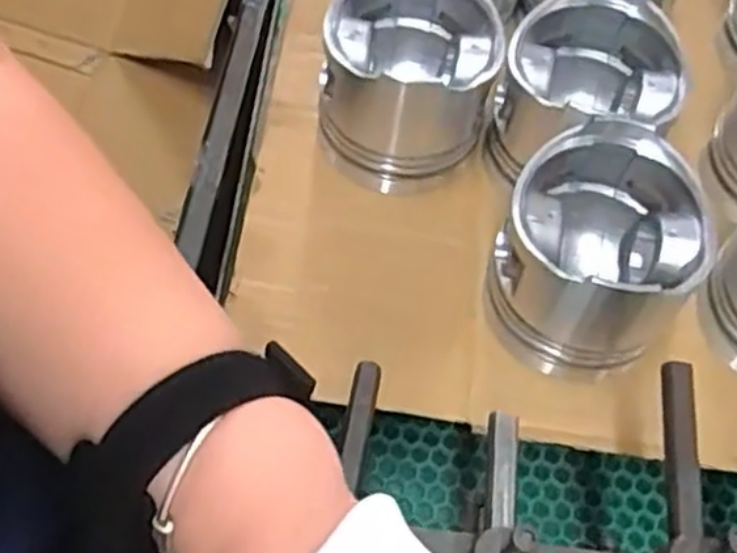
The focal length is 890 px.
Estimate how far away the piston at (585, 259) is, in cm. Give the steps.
Edge pixels: (600, 117), (600, 372)
Real span ≈ 11.9 cm
Span in the image = 372 - 117 = 255 px
Distance = focal length * real span / span in the image = 890 * 11.9 / 255 = 41.5 cm
